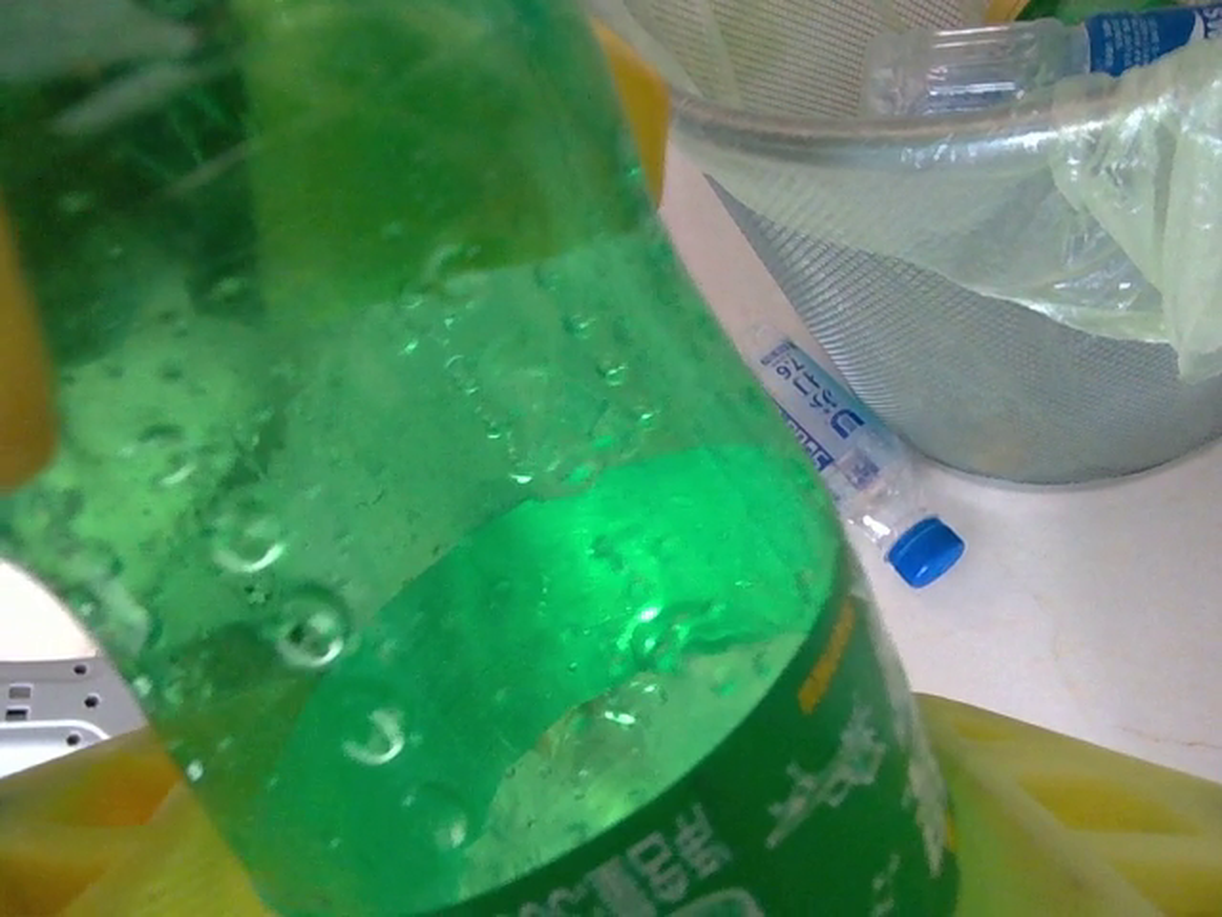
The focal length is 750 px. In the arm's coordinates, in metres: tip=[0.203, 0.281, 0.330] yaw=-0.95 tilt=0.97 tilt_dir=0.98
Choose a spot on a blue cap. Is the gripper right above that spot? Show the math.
Blue cap: pixel (927, 553)
Going straight down, the gripper lands at: (618, 726)
Gap right in the image ≈ 0.020 m
Gap up in the image ≈ 0.094 m
Image right, in the arm's axes = (cos(yaw), sin(yaw)) = (cos(-0.95), sin(-0.95)) = (0.582, -0.813)
Image up, in the arm's axes = (-sin(yaw), cos(yaw)) = (0.813, 0.582)
Move = gap right * image right + gap up * image up = 0.020 * (0.582, -0.813) + 0.094 * (0.813, 0.582) = (0.088, 0.038) m
Goal = tip + move = (0.203, 0.281) + (0.088, 0.038) = (0.291, 0.319) m
Distance to move = sqrt(0.088^2 + 0.038^2) = 0.096 m
Lined up (within 0.02 m)? 0.096 >= 0.02, so no
